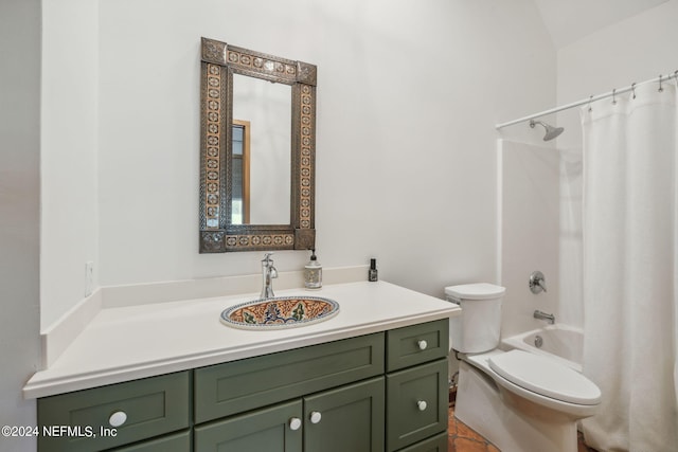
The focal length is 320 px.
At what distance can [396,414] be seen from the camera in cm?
120

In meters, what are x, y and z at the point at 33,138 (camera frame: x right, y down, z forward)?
(-0.71, -0.20, 0.73)

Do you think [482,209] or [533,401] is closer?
[533,401]

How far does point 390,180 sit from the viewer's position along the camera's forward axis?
1.85m

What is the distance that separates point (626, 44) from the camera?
222 cm

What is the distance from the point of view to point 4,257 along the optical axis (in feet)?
2.32

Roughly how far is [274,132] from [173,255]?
2.35ft

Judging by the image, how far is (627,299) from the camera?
162cm

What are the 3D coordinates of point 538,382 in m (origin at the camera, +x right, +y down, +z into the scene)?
(0.93, 0.73, 1.47)

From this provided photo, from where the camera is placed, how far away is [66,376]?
0.73m

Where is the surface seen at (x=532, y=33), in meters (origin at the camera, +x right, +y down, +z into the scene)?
(1.50, -1.49, 2.46)

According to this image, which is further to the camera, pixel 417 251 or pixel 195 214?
pixel 417 251

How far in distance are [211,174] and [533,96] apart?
2465 mm

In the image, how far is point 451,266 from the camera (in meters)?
2.08

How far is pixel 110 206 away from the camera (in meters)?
1.23

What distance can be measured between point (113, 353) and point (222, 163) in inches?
32.5

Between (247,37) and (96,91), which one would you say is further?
(247,37)

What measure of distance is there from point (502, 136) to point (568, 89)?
2.73 ft

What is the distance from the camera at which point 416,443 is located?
4.13 ft

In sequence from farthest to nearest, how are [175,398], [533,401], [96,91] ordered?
[533,401], [96,91], [175,398]

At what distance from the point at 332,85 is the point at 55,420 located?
1638 millimetres

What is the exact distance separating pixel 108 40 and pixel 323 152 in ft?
3.19

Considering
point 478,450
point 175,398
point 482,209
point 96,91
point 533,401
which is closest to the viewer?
point 175,398
